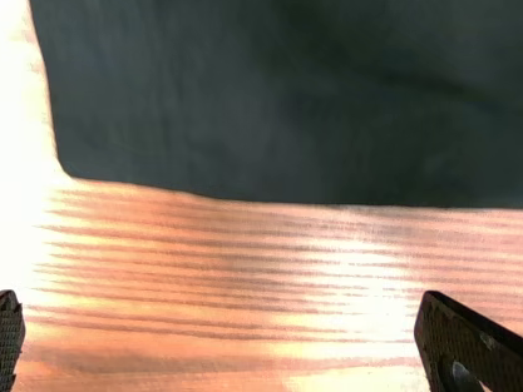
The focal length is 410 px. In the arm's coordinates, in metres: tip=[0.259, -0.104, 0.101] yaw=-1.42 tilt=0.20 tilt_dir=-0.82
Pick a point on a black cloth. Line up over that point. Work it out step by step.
Black cloth: at (295, 72)
Going straight down, the gripper lands at: (181, 158)
Error right in the image ~ 0.055 m
Error up in the image ~ 0.042 m
Image right, in the arm's axes = (cos(yaw), sin(yaw)) = (cos(-1.42), sin(-1.42)) = (0.150, -0.989)
Image up, in the arm's axes = (-sin(yaw), cos(yaw)) = (0.989, 0.150)
Move = error right * image right + error up * image up = 0.055 * (0.150, -0.989) + 0.042 * (0.989, 0.150) = (0.050, -0.048) m
Goal = tip + move = (0.259, -0.104) + (0.050, -0.048) = (0.309, -0.152) m
Length of the move = sqrt(0.050**2 + (-0.048)**2) = 0.069 m
Already lined up (within 0.02 m)? 0.069 >= 0.02, so no
